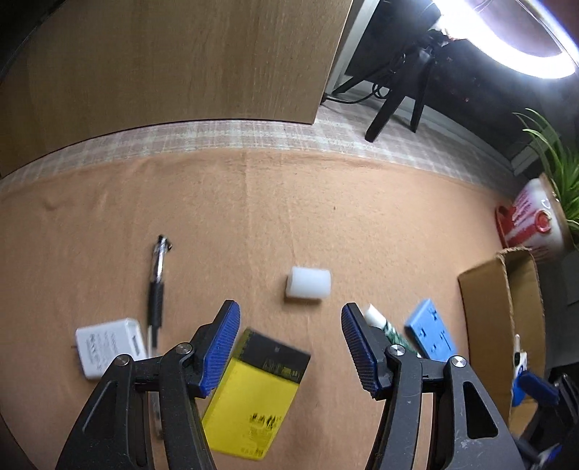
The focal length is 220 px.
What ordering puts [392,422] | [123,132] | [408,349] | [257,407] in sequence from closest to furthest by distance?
[392,422]
[408,349]
[257,407]
[123,132]

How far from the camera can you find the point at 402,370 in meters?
0.061

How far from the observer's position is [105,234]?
136mm

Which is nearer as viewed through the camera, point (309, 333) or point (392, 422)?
point (392, 422)

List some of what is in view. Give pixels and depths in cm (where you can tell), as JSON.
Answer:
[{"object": "wooden panel", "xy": [163, 65]}, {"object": "ring light", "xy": [507, 40]}, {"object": "white cylinder", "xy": [308, 283], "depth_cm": 15.0}, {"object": "black pen", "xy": [156, 289], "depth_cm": 12.6}, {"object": "white adapter", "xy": [109, 347]}]

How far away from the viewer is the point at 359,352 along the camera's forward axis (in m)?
0.085

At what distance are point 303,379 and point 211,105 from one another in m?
0.270

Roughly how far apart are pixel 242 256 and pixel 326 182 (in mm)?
108

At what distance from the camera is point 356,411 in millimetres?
129

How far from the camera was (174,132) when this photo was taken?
0.194m

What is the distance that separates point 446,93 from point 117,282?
631 mm

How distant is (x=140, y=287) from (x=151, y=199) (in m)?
0.074

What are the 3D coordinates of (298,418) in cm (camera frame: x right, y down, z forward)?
(0.6, 12.1, 12.0)

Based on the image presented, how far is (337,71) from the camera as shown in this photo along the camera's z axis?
0.252 meters

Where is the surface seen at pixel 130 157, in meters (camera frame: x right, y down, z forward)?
(-0.163, -0.089, 0.170)

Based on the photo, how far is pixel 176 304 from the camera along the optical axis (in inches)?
5.25

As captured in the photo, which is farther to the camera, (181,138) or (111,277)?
(181,138)

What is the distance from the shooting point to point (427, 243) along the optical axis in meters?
0.208
